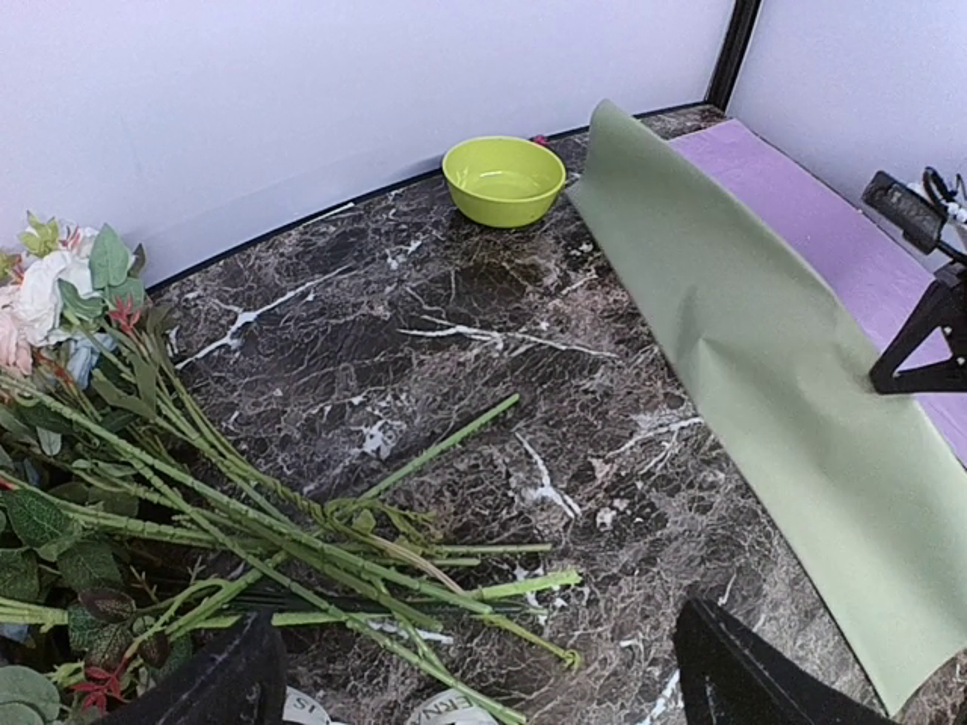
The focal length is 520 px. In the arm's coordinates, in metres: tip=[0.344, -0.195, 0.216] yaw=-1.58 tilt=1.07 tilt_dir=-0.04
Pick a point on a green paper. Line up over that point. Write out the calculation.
Green paper: at (848, 464)
Spot straight below the gripper: (462, 679)
Gap right in the picture ~ 0.263 m
Gap up in the picture ~ 0.105 m
Picture right, in the arm's axes = (cos(yaw), sin(yaw)) = (cos(-1.58), sin(-1.58)) = (-0.009, -1.000)
Picture up, in the arm's axes = (-sin(yaw), cos(yaw)) = (1.000, -0.009)
Move = gap right * picture right + gap up * picture up = 0.263 * (-0.009, -1.000) + 0.105 * (1.000, -0.009) = (0.103, -0.264) m
Goal = tip + move = (0.344, -0.195) + (0.103, -0.264) = (0.447, -0.459) m
Length of the move = sqrt(0.103**2 + (-0.264)**2) = 0.283 m
Lined up to begin with (within 0.02 m)? 0.283 >= 0.02, so no
